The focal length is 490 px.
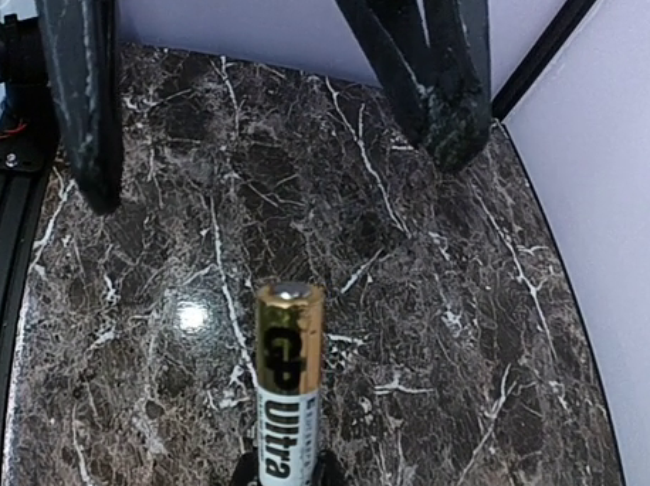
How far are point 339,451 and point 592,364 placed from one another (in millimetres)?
408

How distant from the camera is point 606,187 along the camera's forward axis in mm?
651

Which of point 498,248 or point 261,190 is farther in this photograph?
point 498,248

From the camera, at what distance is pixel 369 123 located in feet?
2.267

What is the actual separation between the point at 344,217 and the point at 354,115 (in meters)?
0.193

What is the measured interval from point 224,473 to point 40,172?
1.164 ft

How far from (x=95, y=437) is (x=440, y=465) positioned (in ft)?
1.077

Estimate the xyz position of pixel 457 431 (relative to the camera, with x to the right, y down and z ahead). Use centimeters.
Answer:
(14.3, 19.9, 47.8)

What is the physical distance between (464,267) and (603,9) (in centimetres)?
49.8

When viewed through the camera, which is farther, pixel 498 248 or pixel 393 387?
pixel 498 248

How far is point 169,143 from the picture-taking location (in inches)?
21.14

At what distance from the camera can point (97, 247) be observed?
43.7cm

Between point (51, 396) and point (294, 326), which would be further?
point (51, 396)

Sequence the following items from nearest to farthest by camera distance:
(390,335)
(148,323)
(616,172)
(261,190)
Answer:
1. (148,323)
2. (390,335)
3. (261,190)
4. (616,172)

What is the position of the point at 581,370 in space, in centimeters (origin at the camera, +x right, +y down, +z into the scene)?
(35.3, 17.5, 59.1)

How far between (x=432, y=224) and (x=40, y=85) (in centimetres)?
50.3

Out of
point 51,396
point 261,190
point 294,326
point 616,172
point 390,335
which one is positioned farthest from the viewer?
point 616,172

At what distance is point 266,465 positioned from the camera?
77mm

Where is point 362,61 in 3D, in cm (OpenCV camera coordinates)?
(6.4, -29.3, 75.0)

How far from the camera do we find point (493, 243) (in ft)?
2.143

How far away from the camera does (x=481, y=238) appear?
2.124 ft

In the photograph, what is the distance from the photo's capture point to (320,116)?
0.659 meters

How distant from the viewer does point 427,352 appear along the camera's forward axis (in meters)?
0.518
